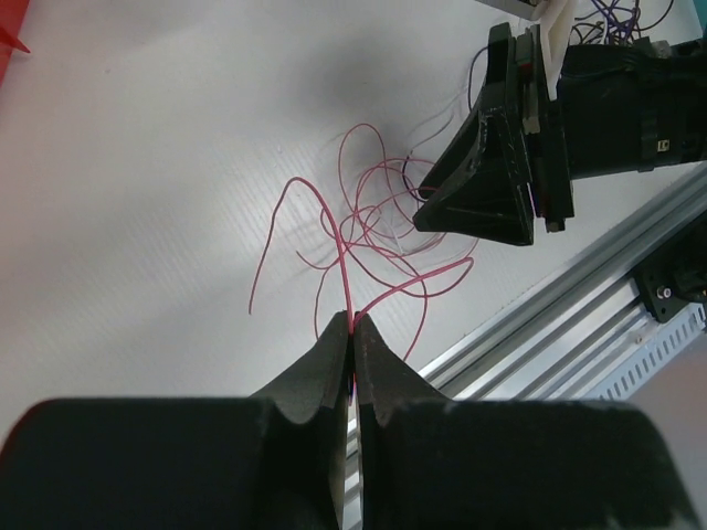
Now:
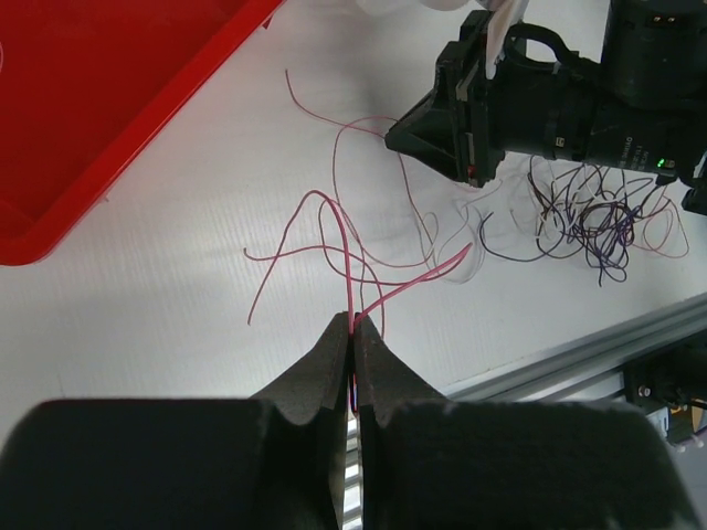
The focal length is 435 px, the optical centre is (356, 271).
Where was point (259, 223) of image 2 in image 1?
[127, 281]
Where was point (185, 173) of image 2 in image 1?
[15, 261]
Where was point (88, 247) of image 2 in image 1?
out of view
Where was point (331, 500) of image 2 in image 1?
on the gripper
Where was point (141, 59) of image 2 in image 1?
out of view
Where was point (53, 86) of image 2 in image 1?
out of view
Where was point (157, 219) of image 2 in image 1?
[6, 322]
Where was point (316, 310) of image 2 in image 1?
[233, 348]
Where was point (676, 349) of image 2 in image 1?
[696, 230]
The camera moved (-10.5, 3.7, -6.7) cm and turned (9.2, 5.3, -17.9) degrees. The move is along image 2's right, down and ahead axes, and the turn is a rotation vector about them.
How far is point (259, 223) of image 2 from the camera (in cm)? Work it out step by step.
Same point in image 1: (127, 281)
Lens distortion: small
With the camera's turn undone = (127, 281) rotated by (-9.2, -5.3, 17.9) degrees = (70, 271)
Shift in x = 70 − 259 = -189 px
Pixels from centre = 70 − 356 = -286 px
Depth = (focal length × move right − pixels from centre × move ahead) / shift = (435 × (-10.5) − (-286) × (-6.7)) / (-189) = (-4567.5 − 1916.2) / (-189) = -6483.7 / (-189) = 34.3 cm
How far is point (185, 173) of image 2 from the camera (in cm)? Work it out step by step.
Same point in image 1: (15, 261)
Lens distortion: small
With the camera's turn undone = (15, 261) rotated by (-9.2, -5.3, 17.9) degrees = (-40, 213)
Shift in x = -40 − 185 = -225 px
Pixels from centre = -40 − 356 = -396 px
Depth = (focal length × move right − pixels from centre × move ahead) / shift = (435 × (-10.5) − (-396) × (-6.7)) / (-225) = (-4567.5 − 2653.2) / (-225) = -7220.7 / (-225) = 32.1 cm
